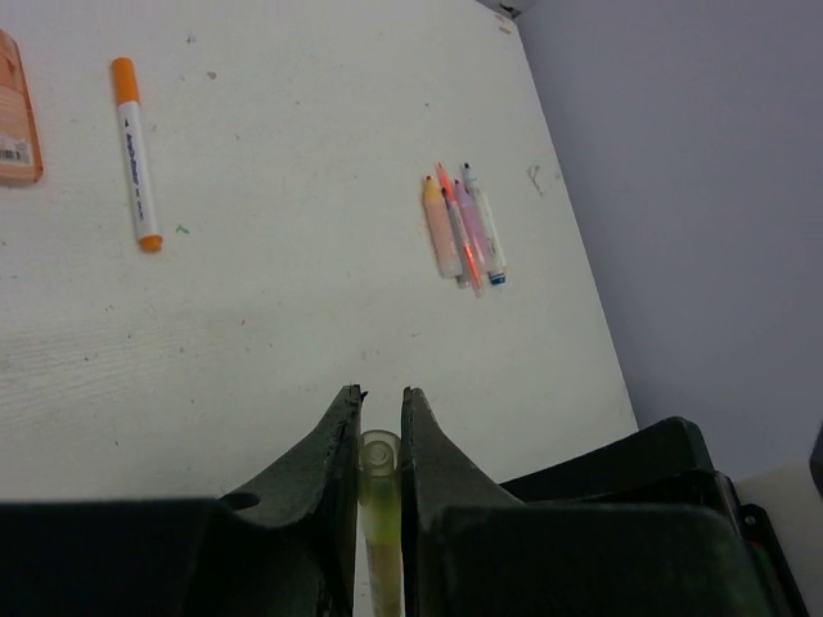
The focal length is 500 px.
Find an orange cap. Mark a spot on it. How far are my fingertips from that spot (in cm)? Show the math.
Where the fingertips would meet: pixel (391, 395), depth ≈ 14.8 cm
Orange cap: pixel (124, 76), depth ≈ 30.5 cm
Ahead = object depth - fingertip depth = 30.5 - 14.8 = 15.7 cm
Right of the fingertips ≈ -17.4 cm
Down from the fingertips ≈ -17.0 cm
Total distance = √(ahead² + right² + down²) = √(15.7² + (-17.4)² + (-17.0)²) = 29.0 cm
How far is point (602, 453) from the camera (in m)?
0.18
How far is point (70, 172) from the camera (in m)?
0.28
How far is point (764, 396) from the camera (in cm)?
65.7
